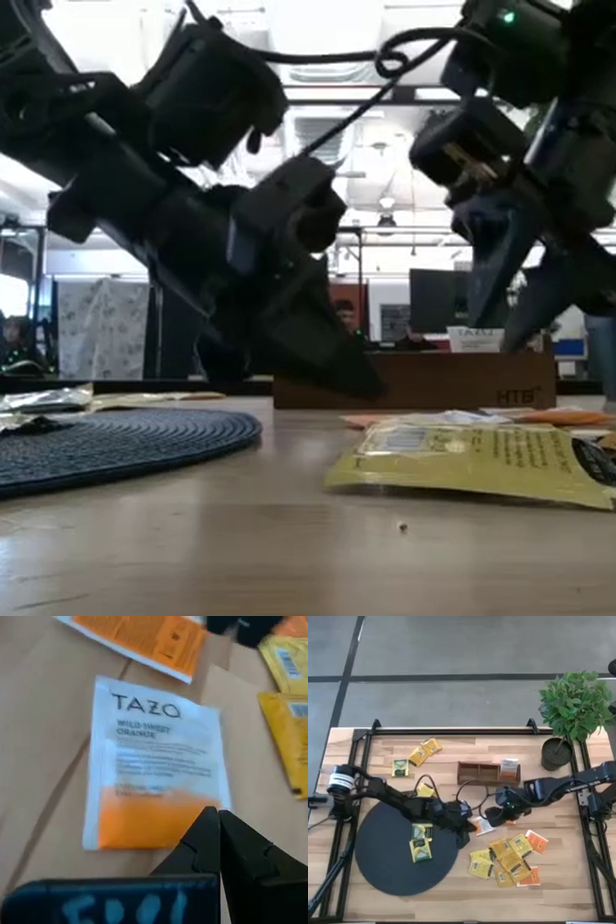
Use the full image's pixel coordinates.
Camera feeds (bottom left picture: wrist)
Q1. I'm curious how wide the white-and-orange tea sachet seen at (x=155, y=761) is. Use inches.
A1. 2.7 in.

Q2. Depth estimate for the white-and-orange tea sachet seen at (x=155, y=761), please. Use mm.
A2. 132 mm.

